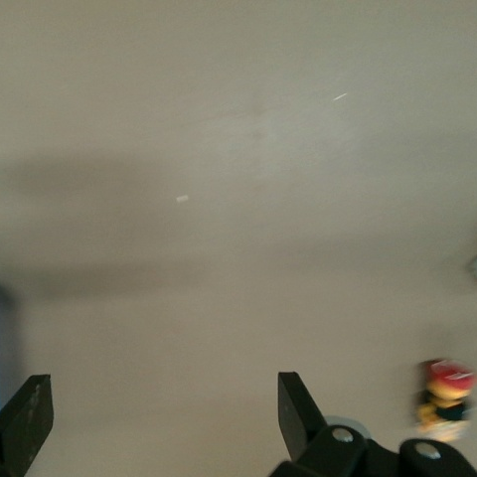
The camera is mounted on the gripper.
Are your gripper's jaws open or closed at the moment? My gripper is open, with a wide gap between the jaws.
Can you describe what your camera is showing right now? I see a plain, pale greyish-beige surface with soft shadows, my black gripper's jaws along the bottom edge, and a blurry little red, yellow and dark object at the lower right.
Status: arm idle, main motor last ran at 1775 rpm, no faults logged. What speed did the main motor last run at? The main motor last ran at 1775 rpm.
Robot, how far forward along the tool axis is the point at <447, 396> from your fingertips? 20.1 cm.
Is the point at <447, 396> left or right of the gripper, and by how much? Right: 27.0 cm.
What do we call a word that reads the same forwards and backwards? It's called a palindrome.
